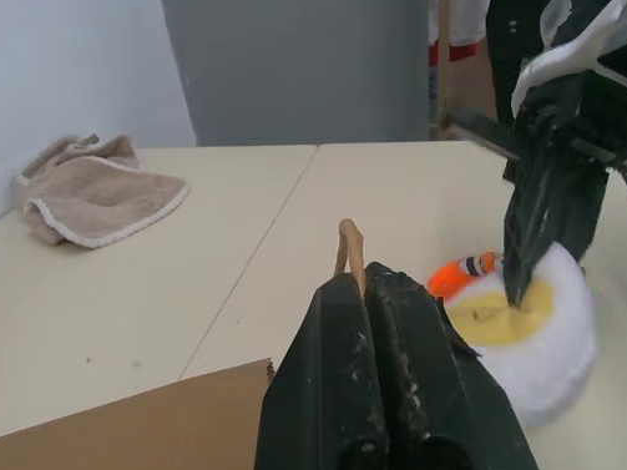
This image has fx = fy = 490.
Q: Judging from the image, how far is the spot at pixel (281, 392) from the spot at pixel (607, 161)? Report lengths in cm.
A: 21.3
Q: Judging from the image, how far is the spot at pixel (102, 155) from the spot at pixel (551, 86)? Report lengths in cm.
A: 67.6
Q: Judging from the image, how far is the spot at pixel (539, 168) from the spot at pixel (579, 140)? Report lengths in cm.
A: 2.2
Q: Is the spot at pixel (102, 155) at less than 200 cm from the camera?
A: Yes.
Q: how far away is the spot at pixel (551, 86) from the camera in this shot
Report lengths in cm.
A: 21.8
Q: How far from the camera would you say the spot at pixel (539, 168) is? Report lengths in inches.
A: 8.5
